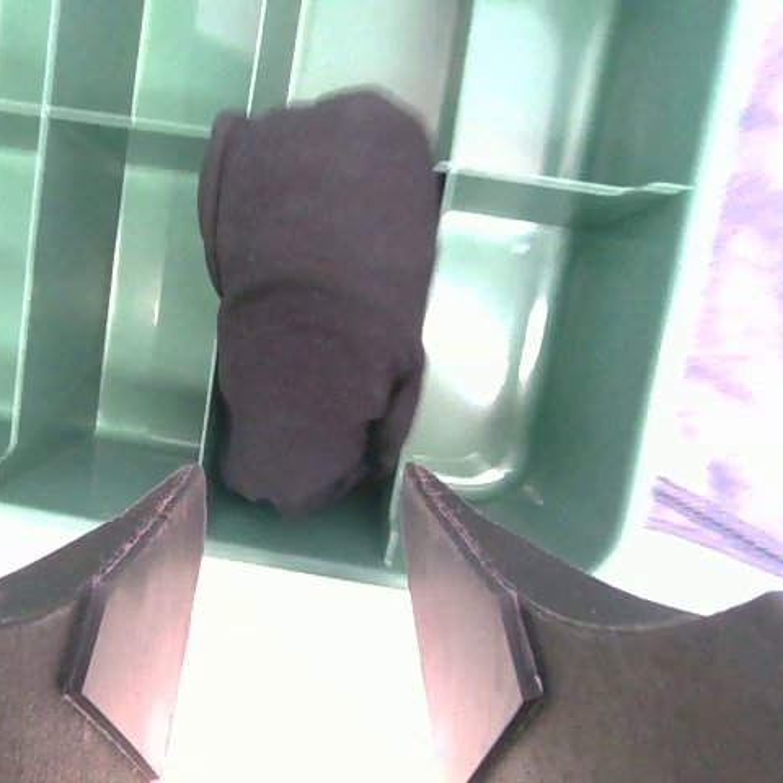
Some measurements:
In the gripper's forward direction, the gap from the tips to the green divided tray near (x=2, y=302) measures twelve centimetres.
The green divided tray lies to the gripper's left.
